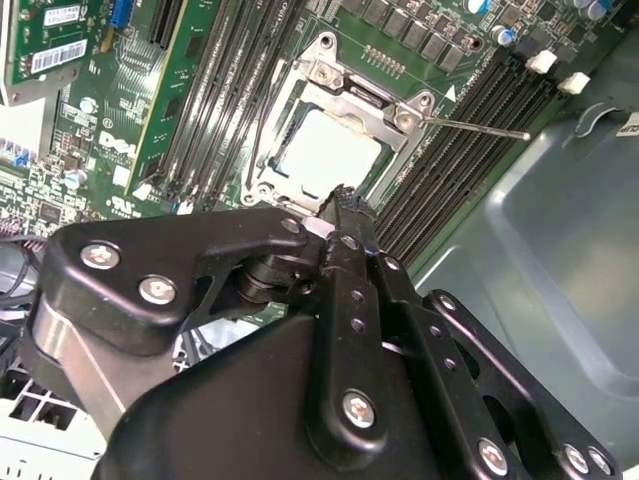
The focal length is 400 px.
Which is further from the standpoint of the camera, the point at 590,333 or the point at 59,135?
the point at 59,135

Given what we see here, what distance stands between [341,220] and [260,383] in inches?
3.19

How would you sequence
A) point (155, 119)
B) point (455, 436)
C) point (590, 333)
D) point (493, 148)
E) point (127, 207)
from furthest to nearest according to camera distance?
point (127, 207)
point (493, 148)
point (155, 119)
point (590, 333)
point (455, 436)

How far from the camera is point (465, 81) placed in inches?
7.52

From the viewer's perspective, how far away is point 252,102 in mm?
196

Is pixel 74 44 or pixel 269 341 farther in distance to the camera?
pixel 74 44

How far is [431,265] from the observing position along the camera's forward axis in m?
0.250

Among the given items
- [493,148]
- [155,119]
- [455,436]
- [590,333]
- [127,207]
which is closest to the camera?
[455,436]

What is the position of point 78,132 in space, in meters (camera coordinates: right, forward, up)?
(-0.127, 0.208, 0.056)

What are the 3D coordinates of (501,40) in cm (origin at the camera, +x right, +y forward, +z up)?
(8.1, 17.3, 8.7)

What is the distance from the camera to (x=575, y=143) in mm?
188

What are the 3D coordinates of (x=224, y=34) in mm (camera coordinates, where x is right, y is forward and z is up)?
(-42, 179, 92)

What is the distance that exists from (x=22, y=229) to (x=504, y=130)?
28.7 cm

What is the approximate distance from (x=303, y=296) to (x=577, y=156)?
155 millimetres

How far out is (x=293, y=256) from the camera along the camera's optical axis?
109 mm

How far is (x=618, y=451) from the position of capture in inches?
4.55

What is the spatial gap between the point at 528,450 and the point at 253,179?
0.577 feet

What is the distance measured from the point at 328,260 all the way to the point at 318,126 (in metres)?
0.108

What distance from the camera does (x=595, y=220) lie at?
0.162 m

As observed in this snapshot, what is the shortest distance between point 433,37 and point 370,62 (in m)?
0.030

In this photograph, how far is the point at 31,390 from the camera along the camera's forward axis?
245 millimetres

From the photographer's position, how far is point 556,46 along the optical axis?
0.594 feet

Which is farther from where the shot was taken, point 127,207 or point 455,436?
point 127,207
